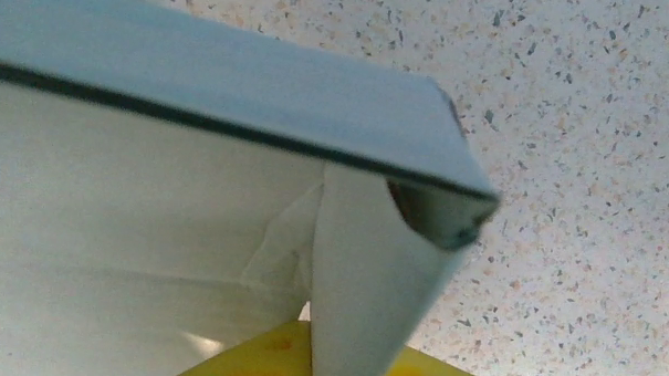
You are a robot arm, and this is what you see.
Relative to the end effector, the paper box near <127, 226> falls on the left.
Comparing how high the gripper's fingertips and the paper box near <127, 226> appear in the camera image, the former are lower.
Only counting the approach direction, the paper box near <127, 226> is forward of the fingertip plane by 3 centimeters.
